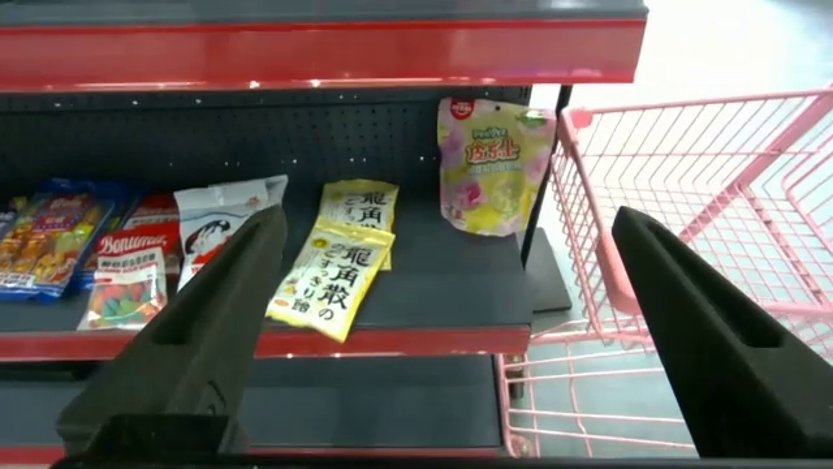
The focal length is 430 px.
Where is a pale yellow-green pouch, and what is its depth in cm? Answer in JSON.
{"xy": [492, 164], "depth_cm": 63.1}
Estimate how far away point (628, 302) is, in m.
0.386
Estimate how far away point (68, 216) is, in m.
0.695
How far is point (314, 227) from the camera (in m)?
0.686
